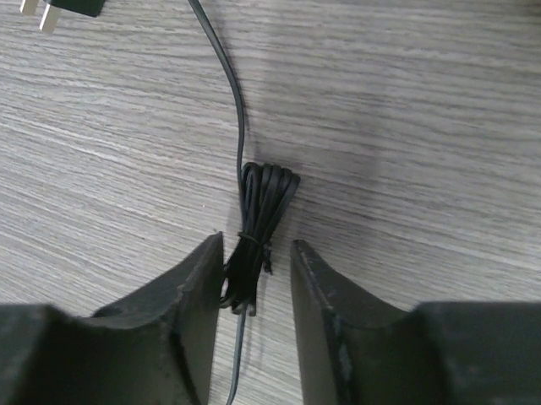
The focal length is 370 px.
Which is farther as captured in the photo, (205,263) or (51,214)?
(51,214)

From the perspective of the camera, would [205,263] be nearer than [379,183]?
Yes

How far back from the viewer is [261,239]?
14.6cm

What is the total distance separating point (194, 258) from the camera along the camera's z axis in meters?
0.12

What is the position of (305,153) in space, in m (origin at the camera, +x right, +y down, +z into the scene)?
(0.013, -0.019, 0.142)

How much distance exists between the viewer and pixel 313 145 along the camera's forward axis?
14.0cm

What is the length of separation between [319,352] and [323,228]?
0.08 m

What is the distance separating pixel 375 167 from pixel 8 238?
0.713ft

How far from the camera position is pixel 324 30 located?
12.9 cm

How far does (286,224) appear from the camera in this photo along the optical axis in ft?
0.50

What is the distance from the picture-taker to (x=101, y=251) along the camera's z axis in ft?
0.63

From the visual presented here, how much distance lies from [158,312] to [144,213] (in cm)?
11.3

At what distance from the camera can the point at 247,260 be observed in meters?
0.15

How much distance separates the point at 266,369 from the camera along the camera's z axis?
0.573ft

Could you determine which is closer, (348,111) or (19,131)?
(348,111)

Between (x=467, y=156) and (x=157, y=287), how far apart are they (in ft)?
0.35

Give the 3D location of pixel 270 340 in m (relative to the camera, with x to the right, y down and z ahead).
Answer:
(0.000, 0.064, 0.170)
